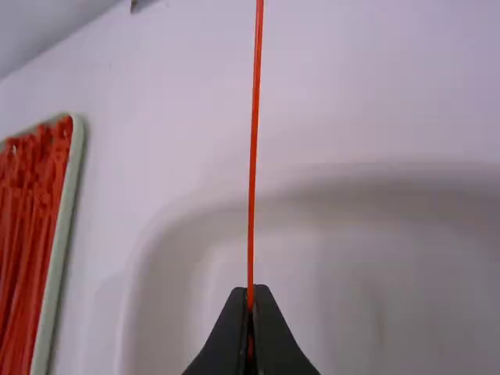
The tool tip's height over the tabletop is 2.7 inches.
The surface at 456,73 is 0.0 inches above the tabletop.
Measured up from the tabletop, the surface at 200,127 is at 0.0 inches.
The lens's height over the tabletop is 6.3 inches.
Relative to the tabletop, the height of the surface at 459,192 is 1.2 inches.
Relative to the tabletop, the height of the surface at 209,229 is 0.8 inches.
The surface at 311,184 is 1.4 inches above the tabletop.
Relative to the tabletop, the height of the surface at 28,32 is 0.8 inches.
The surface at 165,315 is 0.8 inches above the tabletop.
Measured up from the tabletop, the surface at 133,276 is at 1.5 inches.
